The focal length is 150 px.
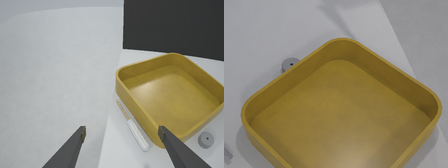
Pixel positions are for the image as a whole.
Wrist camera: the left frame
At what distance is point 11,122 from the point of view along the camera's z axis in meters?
1.216

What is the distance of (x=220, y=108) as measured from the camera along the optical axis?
11.16 inches

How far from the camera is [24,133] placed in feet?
3.752

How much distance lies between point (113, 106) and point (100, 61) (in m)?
1.630

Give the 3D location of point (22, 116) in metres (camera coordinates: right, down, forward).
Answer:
(-0.873, 0.321, 1.275)

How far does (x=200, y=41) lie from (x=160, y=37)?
0.813ft

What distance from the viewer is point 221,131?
0.950 feet

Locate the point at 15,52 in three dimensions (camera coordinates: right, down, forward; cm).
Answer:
(-168.6, -54.5, 225.2)

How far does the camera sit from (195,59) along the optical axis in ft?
1.724

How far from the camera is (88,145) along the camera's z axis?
43.18 inches

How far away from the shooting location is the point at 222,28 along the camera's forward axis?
2.193ft

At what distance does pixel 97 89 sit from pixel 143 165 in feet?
4.359

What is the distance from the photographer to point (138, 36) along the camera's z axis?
0.808 meters

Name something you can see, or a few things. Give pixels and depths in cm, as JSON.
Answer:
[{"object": "gear", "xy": [206, 140], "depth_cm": 26.3}, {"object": "tray", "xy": [170, 96], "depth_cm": 37.9}, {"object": "screwdriver", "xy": [136, 131], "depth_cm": 29.1}]

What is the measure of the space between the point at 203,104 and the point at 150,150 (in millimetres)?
201
